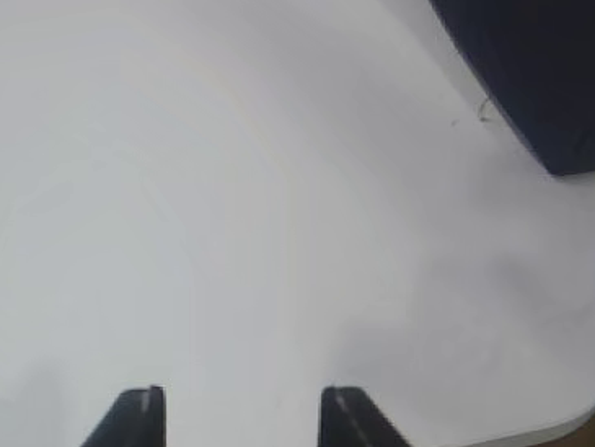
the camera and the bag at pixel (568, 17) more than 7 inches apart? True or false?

true

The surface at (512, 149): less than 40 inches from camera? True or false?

true

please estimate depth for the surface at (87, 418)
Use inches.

approximately 13.6 inches

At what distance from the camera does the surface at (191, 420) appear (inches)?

approximately 13.6 inches

